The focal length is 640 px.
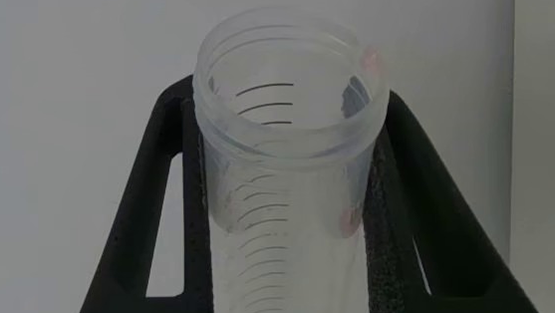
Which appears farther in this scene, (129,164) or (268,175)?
(129,164)

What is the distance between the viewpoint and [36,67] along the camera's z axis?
0.325 meters

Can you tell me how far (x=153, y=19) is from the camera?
34.9cm

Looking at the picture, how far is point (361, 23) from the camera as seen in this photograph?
390 millimetres

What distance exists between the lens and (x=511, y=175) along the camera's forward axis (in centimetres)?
39.4

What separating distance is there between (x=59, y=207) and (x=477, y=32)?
27.4cm

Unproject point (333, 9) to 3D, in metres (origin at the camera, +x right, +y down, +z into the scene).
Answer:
(0.033, -0.088, 0.386)

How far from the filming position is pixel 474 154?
40.0cm

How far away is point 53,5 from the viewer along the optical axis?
331mm

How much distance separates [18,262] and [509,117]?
0.299 meters

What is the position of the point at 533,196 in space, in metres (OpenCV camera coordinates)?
(0.145, 0.022, 0.380)

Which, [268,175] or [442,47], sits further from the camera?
[442,47]

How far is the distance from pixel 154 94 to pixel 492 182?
209 mm

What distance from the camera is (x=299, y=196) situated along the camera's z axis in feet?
0.363

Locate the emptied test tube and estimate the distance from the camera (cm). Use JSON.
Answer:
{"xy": [290, 165], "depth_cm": 10.5}

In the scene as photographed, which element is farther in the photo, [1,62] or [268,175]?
[1,62]

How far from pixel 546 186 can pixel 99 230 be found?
0.808 feet

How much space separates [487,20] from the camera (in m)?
0.414
